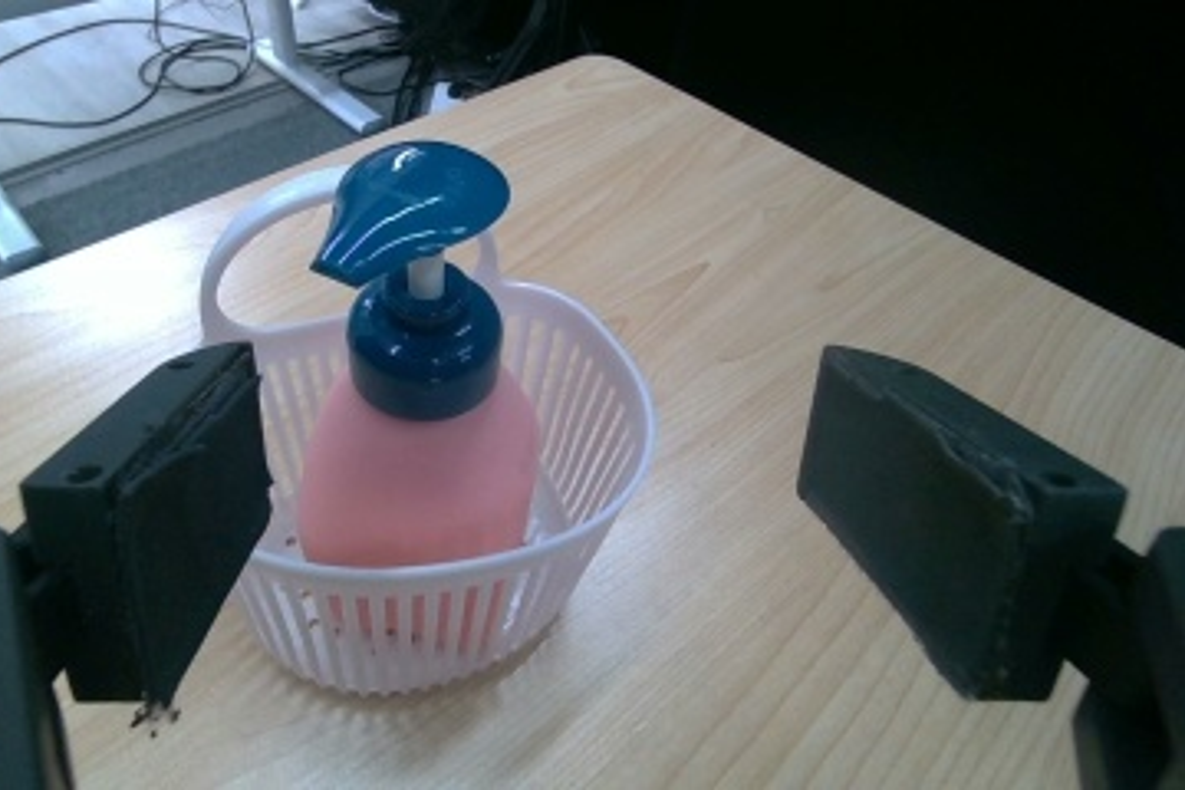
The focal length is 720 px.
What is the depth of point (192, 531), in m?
0.08
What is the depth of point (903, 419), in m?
0.08
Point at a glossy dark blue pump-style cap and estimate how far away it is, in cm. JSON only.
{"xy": [426, 189], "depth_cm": 13.3}
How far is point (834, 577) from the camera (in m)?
0.28
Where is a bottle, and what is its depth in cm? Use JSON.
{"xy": [419, 469], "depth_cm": 17.5}
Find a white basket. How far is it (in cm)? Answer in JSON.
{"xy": [492, 597], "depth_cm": 18.9}
